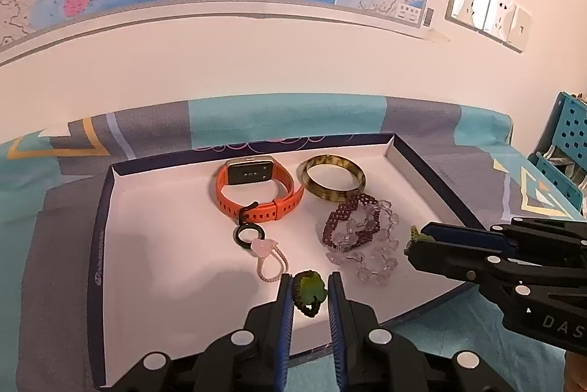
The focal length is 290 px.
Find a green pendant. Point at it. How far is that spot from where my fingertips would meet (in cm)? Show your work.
Where the fingertips would meet: at (308, 283), depth ≈ 13.1 cm
Green pendant: at (310, 289), depth ≈ 12.0 cm
Forward = object depth − fingertip depth = 12.0 − 13.1 = -1.1 cm
Right of the fingertips ≈ 0.1 cm
Down from the fingertips ≈ 0.0 cm
Straight-line distance = √(forward² + right² + down²) = √((-1.1)² + 0.1² + 0.0²) = 1.1 cm
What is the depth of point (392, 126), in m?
0.387
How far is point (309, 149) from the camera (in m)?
0.279
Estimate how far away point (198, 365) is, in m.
0.066
